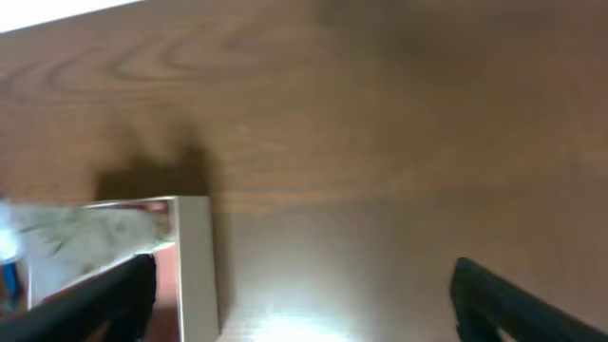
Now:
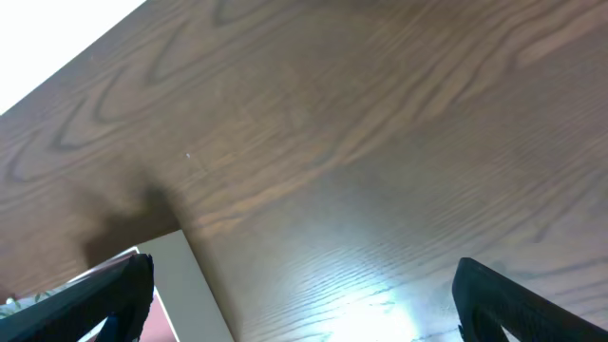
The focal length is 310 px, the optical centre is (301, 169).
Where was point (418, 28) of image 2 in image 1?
[499, 100]
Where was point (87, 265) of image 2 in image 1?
[96, 196]
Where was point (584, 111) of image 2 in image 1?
out of view
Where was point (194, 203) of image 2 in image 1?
[230, 176]
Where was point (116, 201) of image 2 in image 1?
[151, 145]
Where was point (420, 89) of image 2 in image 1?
[482, 154]
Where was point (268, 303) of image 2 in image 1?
[266, 297]
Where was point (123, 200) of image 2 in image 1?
[159, 147]
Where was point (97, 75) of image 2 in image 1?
[181, 20]
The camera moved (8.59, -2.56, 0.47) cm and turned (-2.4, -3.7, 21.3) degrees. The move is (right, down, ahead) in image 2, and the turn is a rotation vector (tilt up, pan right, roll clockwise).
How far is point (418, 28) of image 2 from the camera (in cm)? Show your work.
Match in image 1: (499, 100)
Lens distortion: small
Without the rotation = (499, 100) rotated by (2.4, 3.7, -21.3) degrees = (487, 8)
Disparity in x = 487 - 418 = 69 px
Pixels from centre = 487 - 301 = 186 px
Depth = (focal length · move right - pixels from centre · move ahead) / disparity = (310 · 8.59 - 186 · 0.47) / 69 = (2662.9 - 87.42) / 69 = 2575.48 / 69 = 37.3 cm
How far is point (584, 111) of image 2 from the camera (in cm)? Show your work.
Match in image 1: out of view, so can't triangulate
Estimated depth ≈ 32.7 cm
